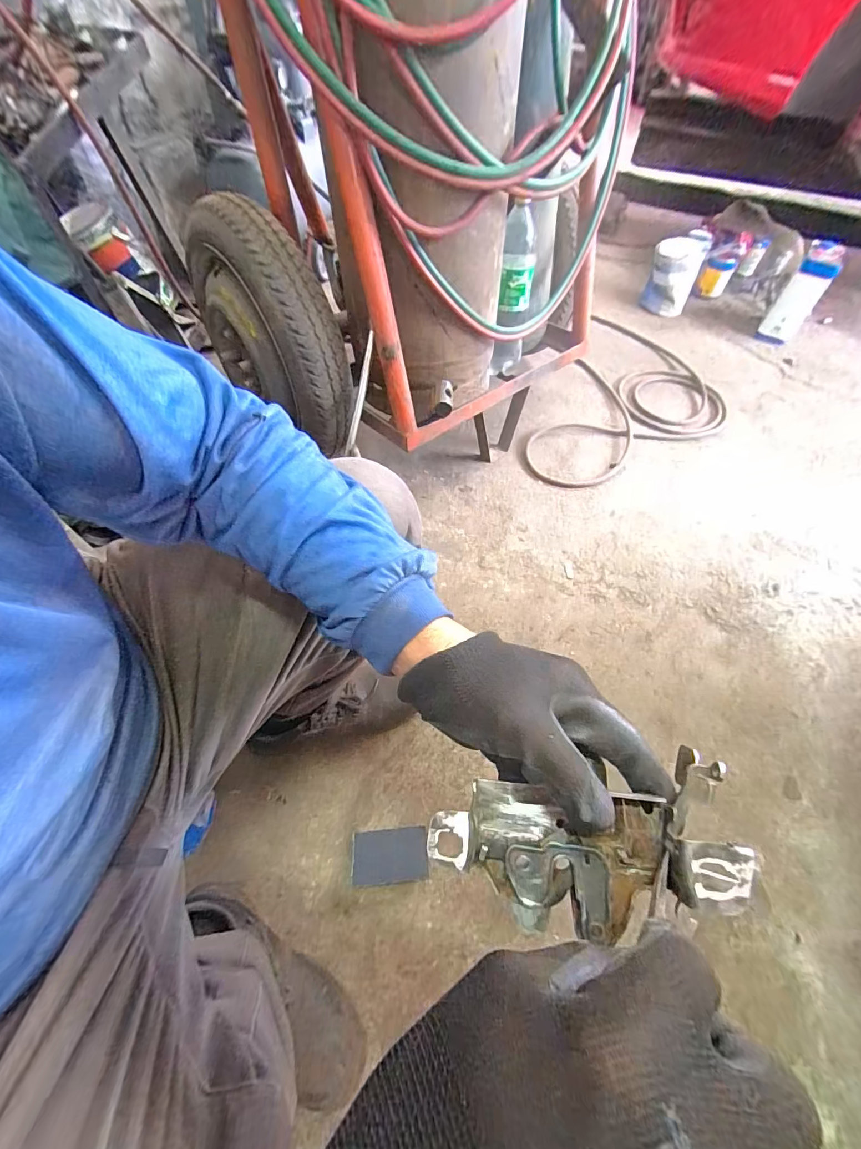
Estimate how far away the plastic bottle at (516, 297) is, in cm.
93.2
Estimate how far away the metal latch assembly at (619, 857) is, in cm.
22.0
